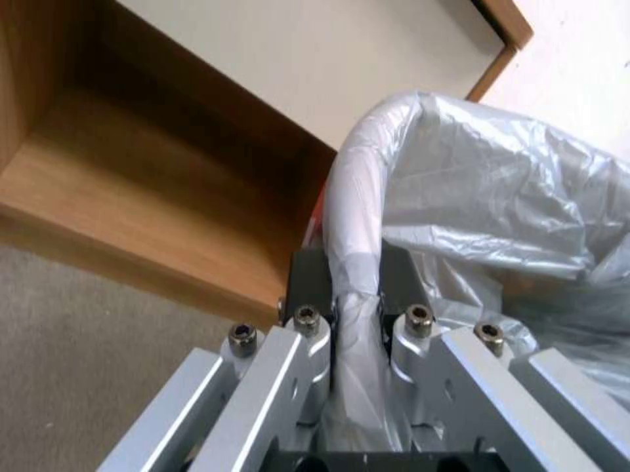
What's nearer the camera in this picture, the spot at pixel column 51, row 402 or the spot at pixel column 144, row 321?
the spot at pixel column 51, row 402

Depth estimate for the spot at pixel column 110, row 424, please.
roughly 33.8 centimetres

Say how far the spot at pixel column 187, row 145 is from the spot at pixel column 87, row 109.
roughly 13.5 centimetres

